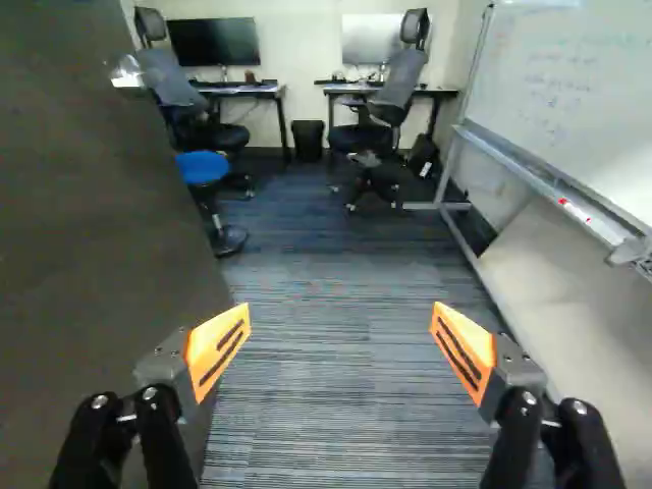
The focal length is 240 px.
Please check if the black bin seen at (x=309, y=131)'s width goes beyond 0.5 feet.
Yep.
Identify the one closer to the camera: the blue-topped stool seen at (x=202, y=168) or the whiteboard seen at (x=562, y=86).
The whiteboard.
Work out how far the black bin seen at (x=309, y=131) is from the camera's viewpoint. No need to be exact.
9 feet.
